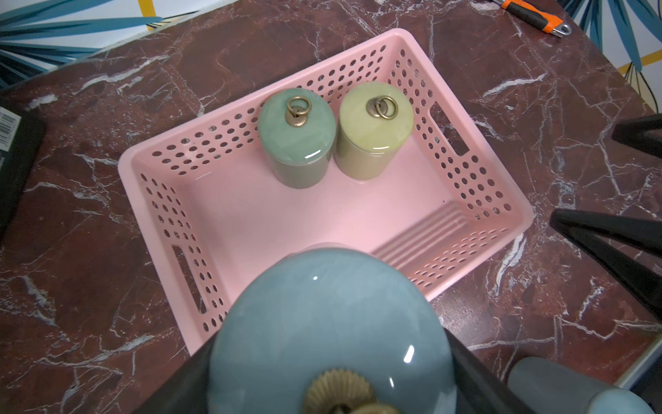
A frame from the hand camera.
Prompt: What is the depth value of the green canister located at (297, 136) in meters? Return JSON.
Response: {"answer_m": 0.226}

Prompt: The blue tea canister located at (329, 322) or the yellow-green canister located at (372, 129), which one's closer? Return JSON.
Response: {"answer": "blue tea canister"}

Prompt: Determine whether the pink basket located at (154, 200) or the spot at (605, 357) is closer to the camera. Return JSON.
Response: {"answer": "pink basket located at (154, 200)"}

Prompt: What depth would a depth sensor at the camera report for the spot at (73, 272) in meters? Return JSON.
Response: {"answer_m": 0.268}

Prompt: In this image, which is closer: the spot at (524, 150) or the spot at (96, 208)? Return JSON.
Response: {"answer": "spot at (96, 208)"}

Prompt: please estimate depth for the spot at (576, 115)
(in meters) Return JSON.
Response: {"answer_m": 0.374}

